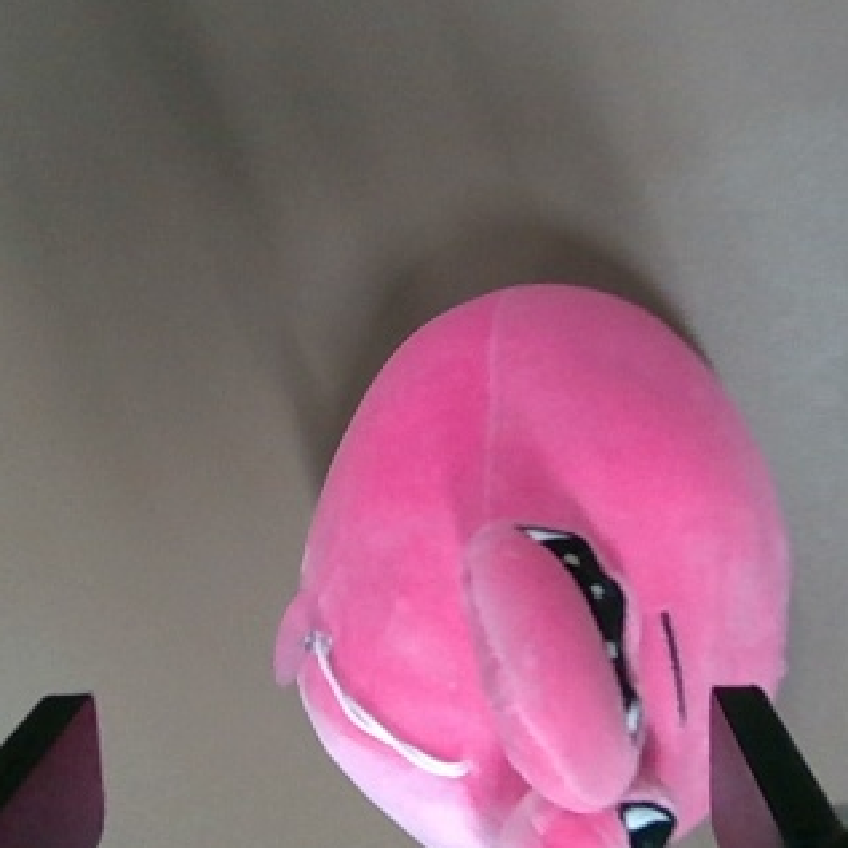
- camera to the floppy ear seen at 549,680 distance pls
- Close to 21.1 cm.
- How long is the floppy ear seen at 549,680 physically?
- About 6.2 cm.
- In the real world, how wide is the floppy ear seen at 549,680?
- That'd be about 2.7 cm.
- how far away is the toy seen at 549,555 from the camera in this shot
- 23.0 cm, roughly.
